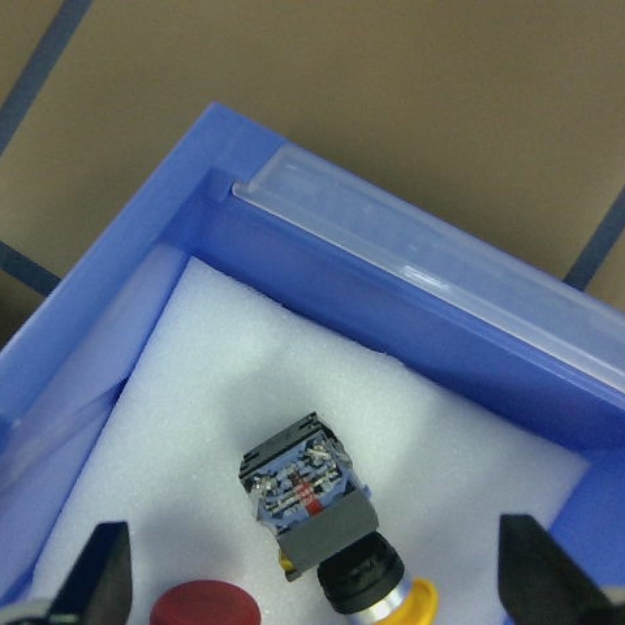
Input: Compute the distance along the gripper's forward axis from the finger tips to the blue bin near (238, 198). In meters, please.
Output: About 0.042 m
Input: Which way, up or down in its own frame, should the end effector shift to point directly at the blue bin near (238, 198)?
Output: Up
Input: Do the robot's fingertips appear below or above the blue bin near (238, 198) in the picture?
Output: Below
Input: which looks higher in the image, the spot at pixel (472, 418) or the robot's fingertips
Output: The spot at pixel (472, 418)
